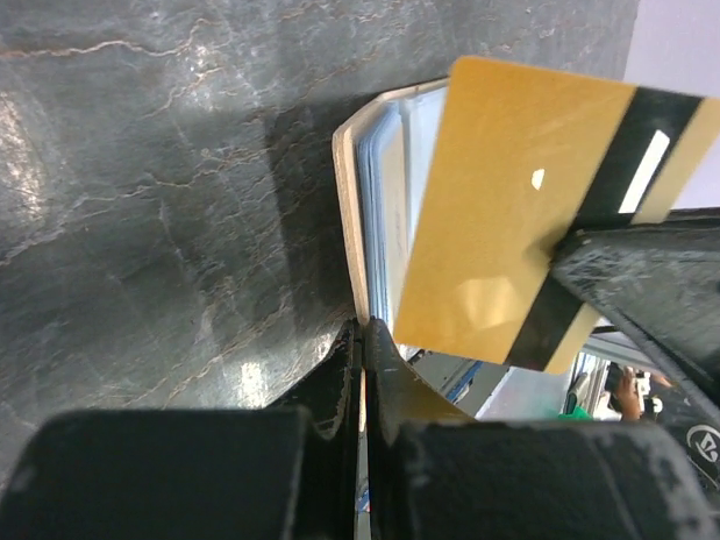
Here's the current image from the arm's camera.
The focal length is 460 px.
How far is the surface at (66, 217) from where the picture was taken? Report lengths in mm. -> approximately 102 mm
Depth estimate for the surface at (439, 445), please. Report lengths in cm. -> approximately 3.2 cm
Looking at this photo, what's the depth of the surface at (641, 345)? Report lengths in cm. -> approximately 11.2 cm
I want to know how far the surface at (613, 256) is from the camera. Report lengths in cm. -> approximately 10.2 cm
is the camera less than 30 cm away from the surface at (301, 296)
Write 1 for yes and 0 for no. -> 1
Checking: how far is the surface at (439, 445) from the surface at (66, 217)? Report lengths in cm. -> approximately 10.2 cm
